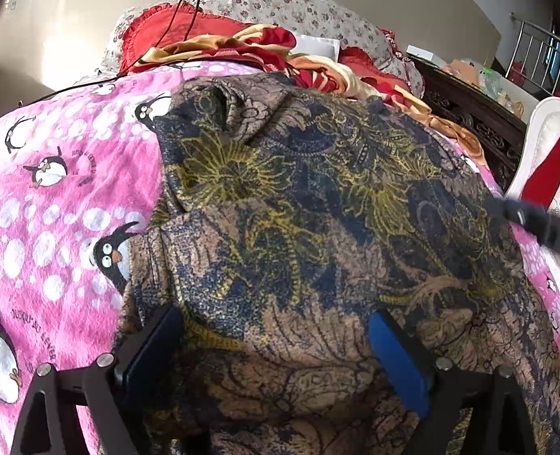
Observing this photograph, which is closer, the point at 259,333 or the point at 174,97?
the point at 259,333

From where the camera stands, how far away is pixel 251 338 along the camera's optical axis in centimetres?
9.5

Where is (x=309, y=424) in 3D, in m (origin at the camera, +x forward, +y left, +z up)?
(0.077, -0.013, -0.080)

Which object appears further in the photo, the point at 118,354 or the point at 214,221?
the point at 214,221

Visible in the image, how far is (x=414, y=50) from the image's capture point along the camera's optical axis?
1.039 metres

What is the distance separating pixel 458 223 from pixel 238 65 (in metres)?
0.323

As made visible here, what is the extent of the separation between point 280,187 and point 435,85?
4.601 feet

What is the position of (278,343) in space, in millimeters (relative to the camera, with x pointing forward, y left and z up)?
(94, 0, -48)

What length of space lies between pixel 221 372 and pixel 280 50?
15.61 inches

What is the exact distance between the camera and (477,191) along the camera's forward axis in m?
0.239

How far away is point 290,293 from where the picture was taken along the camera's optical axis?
11.1 centimetres

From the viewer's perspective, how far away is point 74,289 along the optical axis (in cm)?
8.9

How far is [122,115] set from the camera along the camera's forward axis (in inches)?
6.77

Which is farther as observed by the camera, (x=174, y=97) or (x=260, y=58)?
(x=260, y=58)

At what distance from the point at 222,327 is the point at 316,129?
0.592 ft

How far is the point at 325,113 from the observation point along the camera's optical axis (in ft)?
0.720

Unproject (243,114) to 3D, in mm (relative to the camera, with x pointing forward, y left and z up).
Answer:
(184, 29, 91)

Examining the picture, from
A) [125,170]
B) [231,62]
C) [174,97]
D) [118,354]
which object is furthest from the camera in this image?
[231,62]

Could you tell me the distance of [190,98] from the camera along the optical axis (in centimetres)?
16.9

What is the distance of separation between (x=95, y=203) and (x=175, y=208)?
0.193ft

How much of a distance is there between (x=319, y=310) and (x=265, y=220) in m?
0.053

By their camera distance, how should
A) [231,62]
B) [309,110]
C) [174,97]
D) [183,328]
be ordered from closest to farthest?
[183,328]
[174,97]
[309,110]
[231,62]

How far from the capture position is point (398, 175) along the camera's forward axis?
21.2 cm
